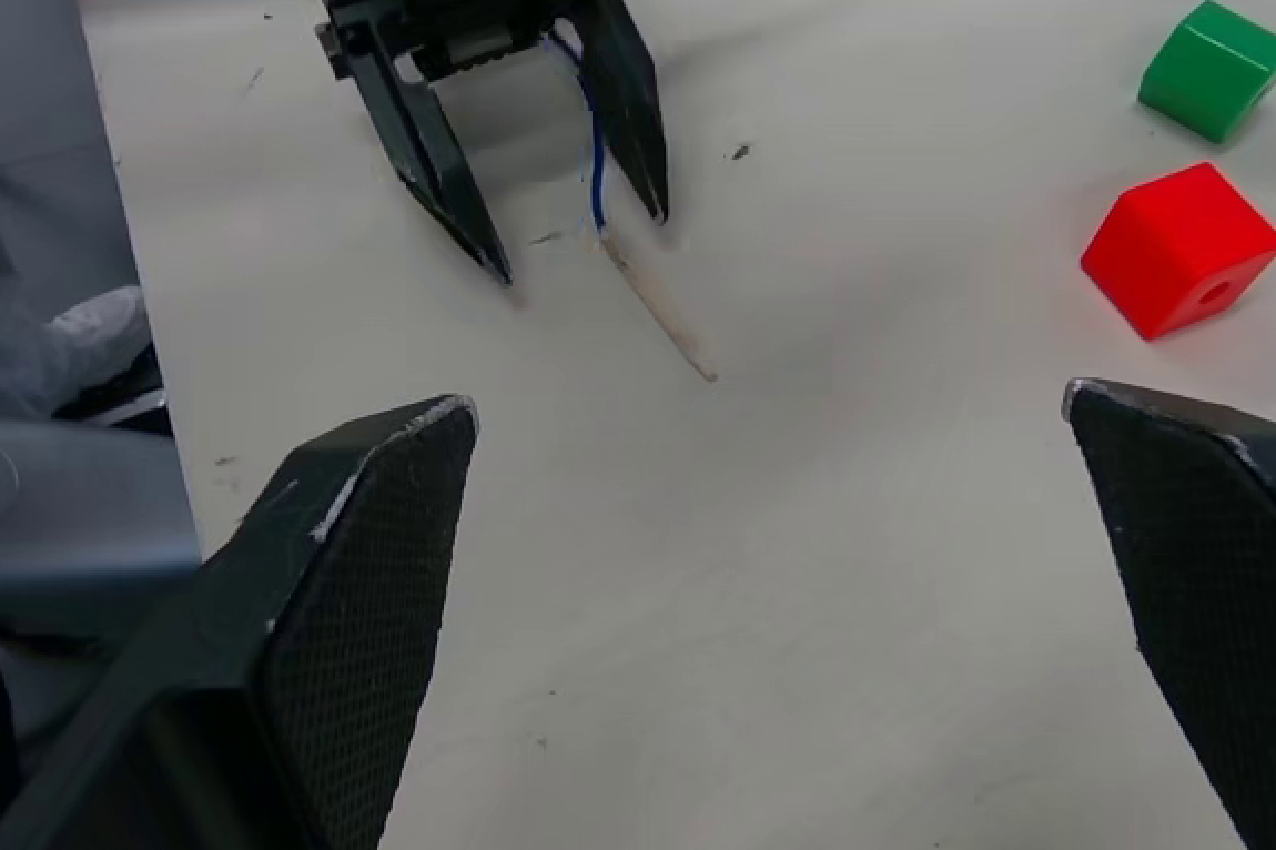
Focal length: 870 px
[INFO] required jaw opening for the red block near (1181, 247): 4.0 centimeters.
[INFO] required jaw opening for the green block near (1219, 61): 3.1 centimeters.
